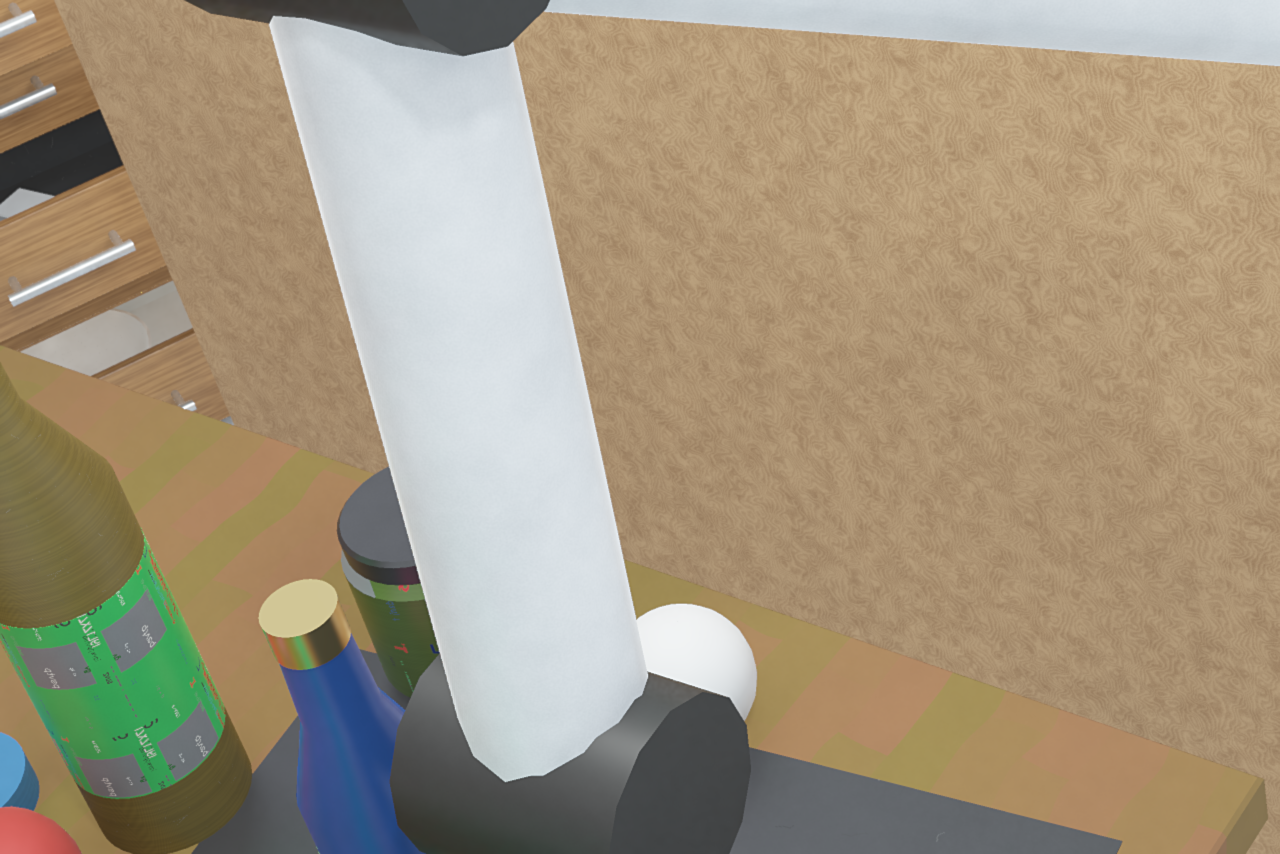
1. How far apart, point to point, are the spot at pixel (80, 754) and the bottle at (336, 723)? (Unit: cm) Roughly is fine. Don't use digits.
Twenty-four centimetres.
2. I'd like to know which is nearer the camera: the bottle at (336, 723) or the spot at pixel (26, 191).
The bottle at (336, 723).
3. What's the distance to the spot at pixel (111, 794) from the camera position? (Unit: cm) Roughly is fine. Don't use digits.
One hundred sixteen centimetres.
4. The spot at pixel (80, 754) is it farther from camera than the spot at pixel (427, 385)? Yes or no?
Yes.
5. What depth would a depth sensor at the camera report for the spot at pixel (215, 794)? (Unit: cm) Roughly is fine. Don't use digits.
One hundred eighteen centimetres.
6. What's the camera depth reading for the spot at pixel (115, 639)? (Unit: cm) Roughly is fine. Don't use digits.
One hundred ten centimetres.
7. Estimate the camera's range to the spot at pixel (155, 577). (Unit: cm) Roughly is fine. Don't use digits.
One hundred twelve centimetres.
